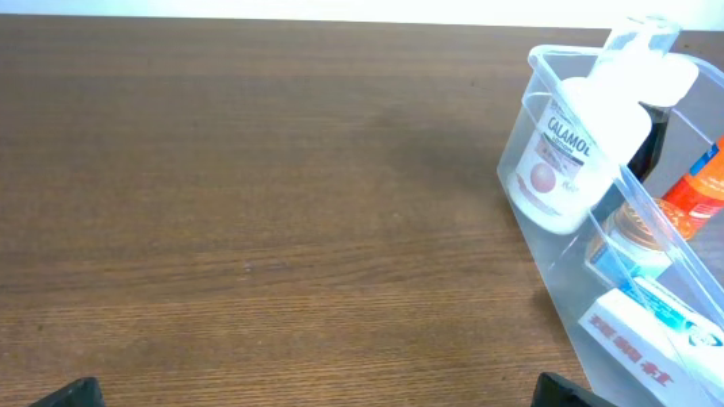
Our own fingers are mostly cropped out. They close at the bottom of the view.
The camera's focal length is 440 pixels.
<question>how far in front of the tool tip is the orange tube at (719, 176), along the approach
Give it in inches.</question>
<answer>6.9 in.</answer>
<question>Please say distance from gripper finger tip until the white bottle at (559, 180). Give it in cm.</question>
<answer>Roughly 26.6 cm.</answer>
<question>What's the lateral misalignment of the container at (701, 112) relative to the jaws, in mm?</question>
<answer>267 mm to the right, roughly.</answer>
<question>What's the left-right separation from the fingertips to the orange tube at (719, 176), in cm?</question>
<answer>Probably 23.1 cm to the right.</answer>
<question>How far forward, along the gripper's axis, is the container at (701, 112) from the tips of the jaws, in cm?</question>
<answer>Around 24.5 cm to go.</answer>
